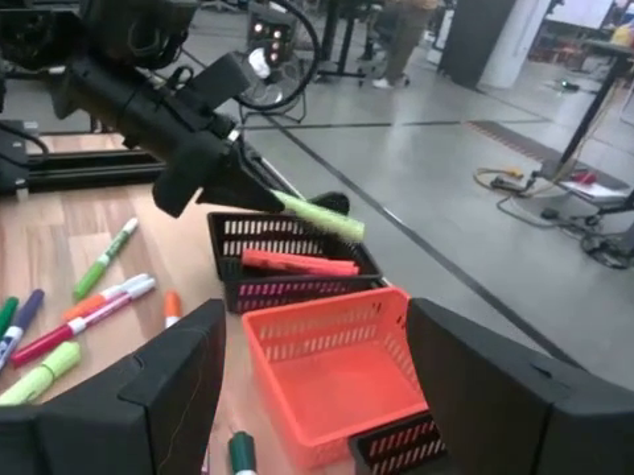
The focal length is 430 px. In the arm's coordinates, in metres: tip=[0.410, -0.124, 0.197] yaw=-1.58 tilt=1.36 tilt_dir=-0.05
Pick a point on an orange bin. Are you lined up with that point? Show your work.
Orange bin: pixel (334, 371)
Going straight down, the gripper lands: below the picture
Offset right in the picture ≈ 0.080 m
Offset up in the picture ≈ 0.164 m
Picture right, in the arm's axes = (cos(yaw), sin(yaw)) = (cos(-1.58), sin(-1.58)) = (-0.009, -1.000)
Picture up, in the arm's axes = (-sin(yaw), cos(yaw)) = (1.000, -0.009)
Move = offset right · picture right + offset up · picture up = 0.080 · (-0.009, -1.000) + 0.164 · (1.000, -0.009) = (0.163, -0.081) m
New position = tip + move = (0.410, -0.124) + (0.163, -0.081) = (0.573, -0.205) m
Length of the move = √(0.163² + (-0.081)²) = 0.182 m
Lined up (within 0.02 m)? 0.182 ≥ 0.02, so no
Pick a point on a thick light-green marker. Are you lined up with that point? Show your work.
Thick light-green marker: pixel (91, 277)
Going straight down, the gripper lands: below the picture
Offset right in the picture ≈ -0.147 m
Offset up in the picture ≈ 0.239 m
Picture right, in the arm's axes = (cos(yaw), sin(yaw)) = (cos(-1.58), sin(-1.58)) = (-0.009, -1.000)
Picture up, in the arm's axes = (-sin(yaw), cos(yaw)) = (1.000, -0.009)
Move = offset right · picture right + offset up · picture up = -0.147 · (-0.009, -1.000) + 0.239 · (1.000, -0.009) = (0.240, 0.145) m
New position = tip + move = (0.410, -0.124) + (0.240, 0.145) = (0.650, 0.021) m
Length of the move = √(0.240² + 0.145²) = 0.280 m
Lined up (within 0.02 m)? 0.280 ≥ 0.02, so no
